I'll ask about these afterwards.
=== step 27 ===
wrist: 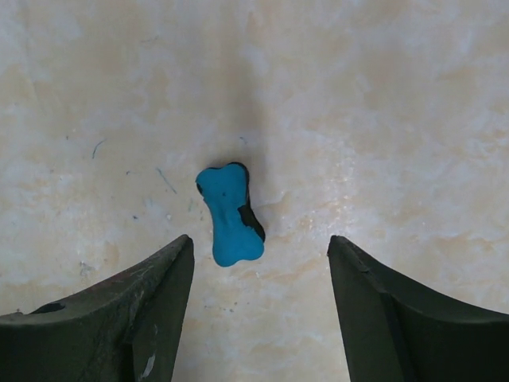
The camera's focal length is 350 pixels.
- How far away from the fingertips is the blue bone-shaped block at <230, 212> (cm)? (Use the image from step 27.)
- 10 cm
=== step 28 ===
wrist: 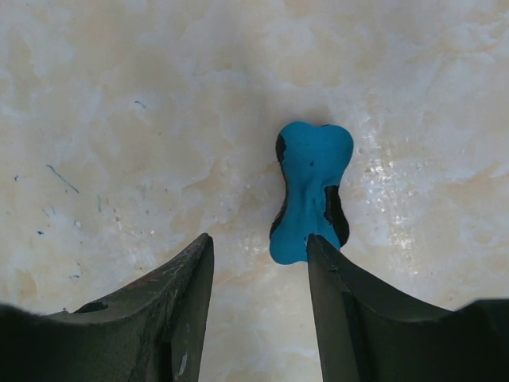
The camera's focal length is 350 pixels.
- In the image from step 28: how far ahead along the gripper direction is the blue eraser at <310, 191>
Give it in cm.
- 3 cm
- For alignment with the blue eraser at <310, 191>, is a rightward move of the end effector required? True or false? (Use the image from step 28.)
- true
